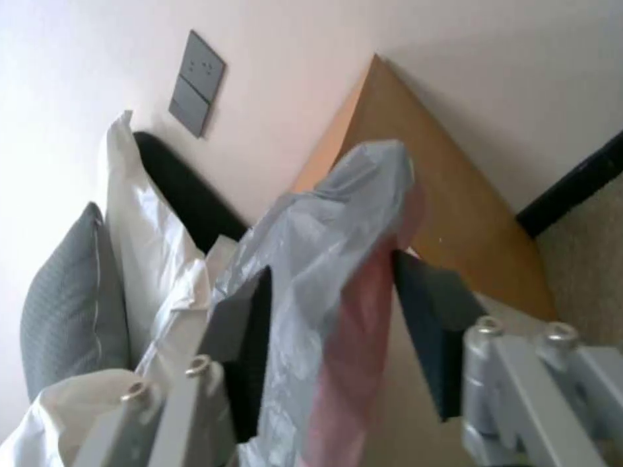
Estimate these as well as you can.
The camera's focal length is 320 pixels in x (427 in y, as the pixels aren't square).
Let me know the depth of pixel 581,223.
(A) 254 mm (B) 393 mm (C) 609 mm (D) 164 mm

C

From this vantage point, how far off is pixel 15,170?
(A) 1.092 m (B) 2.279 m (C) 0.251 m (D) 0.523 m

A

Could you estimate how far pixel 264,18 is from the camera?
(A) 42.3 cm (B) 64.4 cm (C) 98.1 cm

B

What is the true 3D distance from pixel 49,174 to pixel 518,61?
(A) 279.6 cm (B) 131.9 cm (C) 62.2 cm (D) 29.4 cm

B

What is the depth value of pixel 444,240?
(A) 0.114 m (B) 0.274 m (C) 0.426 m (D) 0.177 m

C

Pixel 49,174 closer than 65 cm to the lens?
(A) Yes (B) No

B

